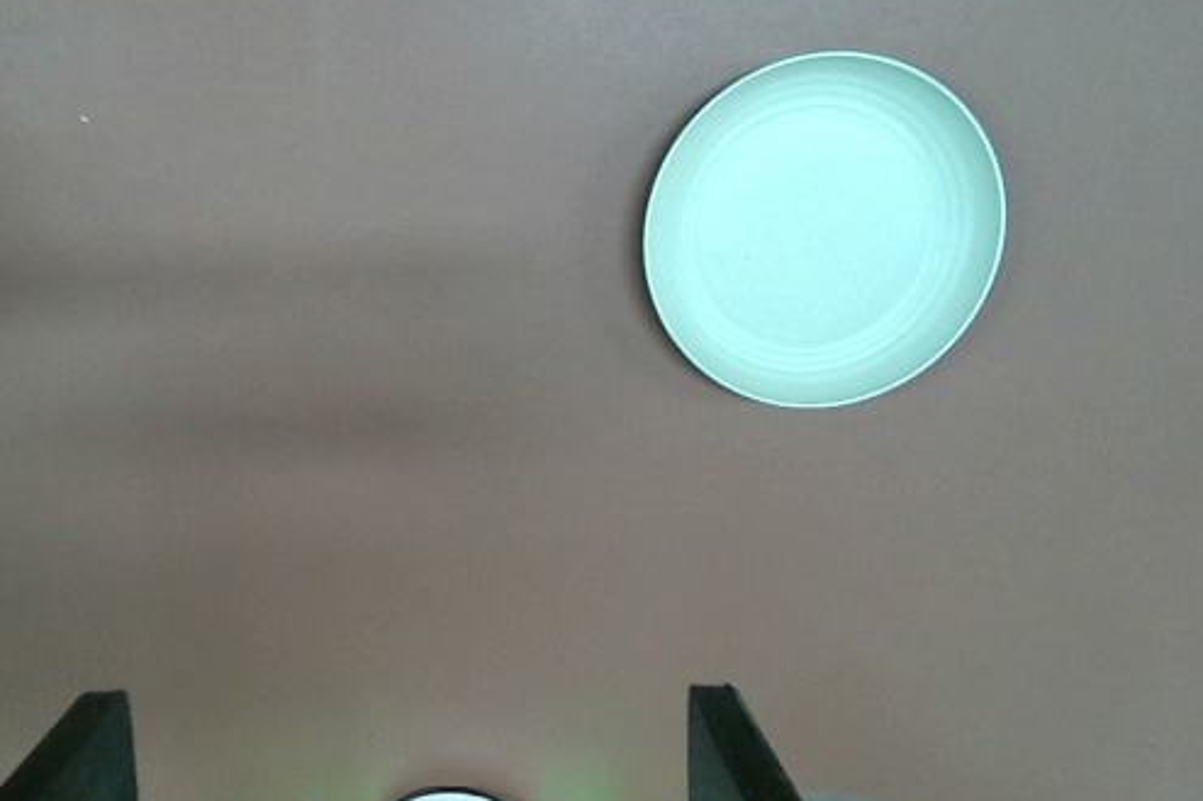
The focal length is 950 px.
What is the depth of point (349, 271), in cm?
63.6
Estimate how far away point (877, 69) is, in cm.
56.7
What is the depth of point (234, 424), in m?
0.67
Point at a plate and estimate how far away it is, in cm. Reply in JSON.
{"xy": [821, 242], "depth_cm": 60.8}
